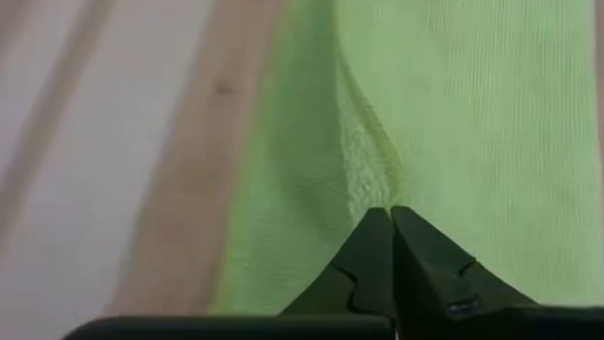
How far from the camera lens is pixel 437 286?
6.6 centimetres

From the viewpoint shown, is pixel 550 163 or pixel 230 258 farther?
pixel 550 163

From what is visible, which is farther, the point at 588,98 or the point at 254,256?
the point at 588,98

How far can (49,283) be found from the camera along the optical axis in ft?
0.482

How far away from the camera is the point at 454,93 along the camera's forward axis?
0.625 ft

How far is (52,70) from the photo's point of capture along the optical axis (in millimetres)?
164

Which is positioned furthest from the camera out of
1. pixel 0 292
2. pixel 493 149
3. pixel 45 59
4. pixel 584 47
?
pixel 584 47

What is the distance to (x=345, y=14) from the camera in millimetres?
189

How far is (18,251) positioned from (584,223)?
0.216 metres

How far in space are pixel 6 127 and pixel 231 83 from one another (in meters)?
0.076

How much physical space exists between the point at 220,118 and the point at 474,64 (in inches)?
4.58

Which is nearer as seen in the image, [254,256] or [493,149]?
[254,256]

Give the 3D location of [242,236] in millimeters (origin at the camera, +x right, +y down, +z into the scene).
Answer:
(-21, 24, 161)

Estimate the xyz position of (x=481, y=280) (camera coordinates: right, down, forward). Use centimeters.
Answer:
(2.8, 1.7, 6.7)

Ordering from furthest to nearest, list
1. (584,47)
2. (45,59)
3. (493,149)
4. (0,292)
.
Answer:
(584,47) → (493,149) → (45,59) → (0,292)

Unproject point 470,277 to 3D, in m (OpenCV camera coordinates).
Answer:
(0.027, 0.017, 0.068)

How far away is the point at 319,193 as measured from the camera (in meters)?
0.163

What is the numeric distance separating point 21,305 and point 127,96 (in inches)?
2.95

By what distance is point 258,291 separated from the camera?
6.19 inches

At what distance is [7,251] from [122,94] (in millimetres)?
62

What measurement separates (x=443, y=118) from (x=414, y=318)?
0.128 m

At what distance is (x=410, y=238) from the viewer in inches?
3.36

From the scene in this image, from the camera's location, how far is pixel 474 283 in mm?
67
